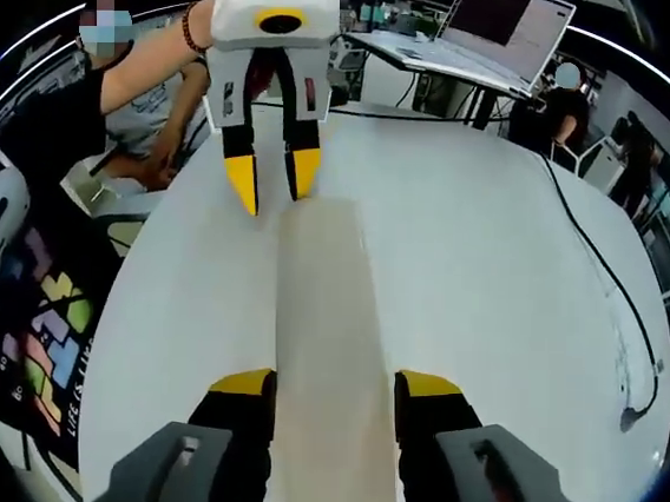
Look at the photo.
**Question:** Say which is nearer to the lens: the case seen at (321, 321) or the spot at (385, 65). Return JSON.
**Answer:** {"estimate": "case seen at (321, 321)"}

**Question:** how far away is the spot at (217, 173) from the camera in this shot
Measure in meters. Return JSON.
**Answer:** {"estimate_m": 0.246}

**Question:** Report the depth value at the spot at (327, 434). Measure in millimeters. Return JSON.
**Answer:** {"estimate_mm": 117}

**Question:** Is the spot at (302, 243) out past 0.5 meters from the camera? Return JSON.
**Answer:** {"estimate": false}

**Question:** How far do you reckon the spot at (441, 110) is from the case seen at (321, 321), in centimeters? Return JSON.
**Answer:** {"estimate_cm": 257.2}

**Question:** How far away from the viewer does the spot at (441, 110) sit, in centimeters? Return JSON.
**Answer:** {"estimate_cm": 200.7}

